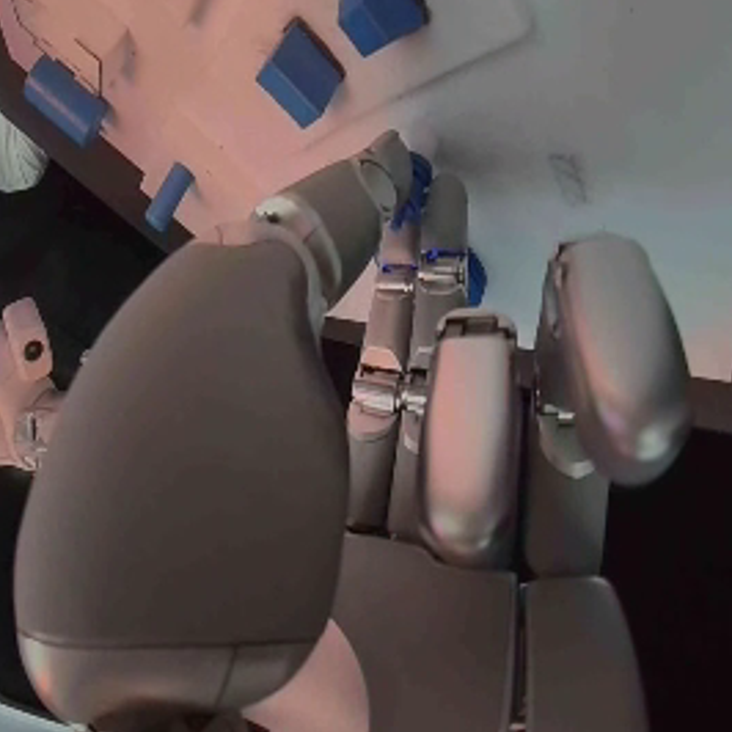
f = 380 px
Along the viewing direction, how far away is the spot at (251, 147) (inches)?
About 7.0 in from the camera.
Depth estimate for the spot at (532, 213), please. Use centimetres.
Estimated at 13.0 cm.
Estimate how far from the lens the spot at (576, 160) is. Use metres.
Roughly 0.101 m from the viewpoint.
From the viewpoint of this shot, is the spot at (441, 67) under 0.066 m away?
no
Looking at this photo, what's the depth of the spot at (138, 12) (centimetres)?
Somewhere near 11.5 cm.
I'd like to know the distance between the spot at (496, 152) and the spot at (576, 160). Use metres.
0.027 m or so.
